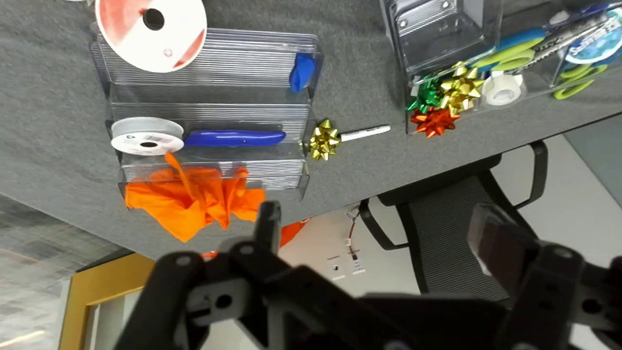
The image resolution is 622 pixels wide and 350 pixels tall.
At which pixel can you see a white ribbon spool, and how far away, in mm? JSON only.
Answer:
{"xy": [147, 137], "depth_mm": 437}

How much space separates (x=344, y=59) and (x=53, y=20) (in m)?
0.333

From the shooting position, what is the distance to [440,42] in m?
0.419

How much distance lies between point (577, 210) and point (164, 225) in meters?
1.748

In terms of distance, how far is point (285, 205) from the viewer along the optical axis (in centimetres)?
77.9

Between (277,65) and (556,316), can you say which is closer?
(556,316)

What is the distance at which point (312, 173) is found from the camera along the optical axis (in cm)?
70.0

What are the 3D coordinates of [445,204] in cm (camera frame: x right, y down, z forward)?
(53.0, 10.8, 141.4)

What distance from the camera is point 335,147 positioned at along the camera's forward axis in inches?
23.87

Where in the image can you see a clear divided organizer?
(214,95)

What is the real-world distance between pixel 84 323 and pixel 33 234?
0.912m

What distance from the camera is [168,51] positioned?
0.387 metres

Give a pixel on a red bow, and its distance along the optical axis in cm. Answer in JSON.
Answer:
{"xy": [435, 121], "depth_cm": 53.0}

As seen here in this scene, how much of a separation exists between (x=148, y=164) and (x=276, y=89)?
8.00 inches

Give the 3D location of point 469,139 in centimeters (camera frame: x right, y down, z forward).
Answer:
(30.6, -7.4, 69.6)

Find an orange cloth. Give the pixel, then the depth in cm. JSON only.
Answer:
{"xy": [194, 200], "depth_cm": 47.0}

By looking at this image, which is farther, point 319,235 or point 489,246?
point 319,235

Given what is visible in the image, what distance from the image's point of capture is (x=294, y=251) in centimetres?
224.1

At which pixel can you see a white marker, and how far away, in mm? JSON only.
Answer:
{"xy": [365, 132], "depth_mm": 613}

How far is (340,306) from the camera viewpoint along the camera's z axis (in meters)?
0.083

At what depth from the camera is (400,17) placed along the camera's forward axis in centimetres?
40.3

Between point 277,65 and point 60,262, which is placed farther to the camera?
point 60,262

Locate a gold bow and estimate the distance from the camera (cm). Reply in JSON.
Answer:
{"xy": [325, 140], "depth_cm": 58.5}
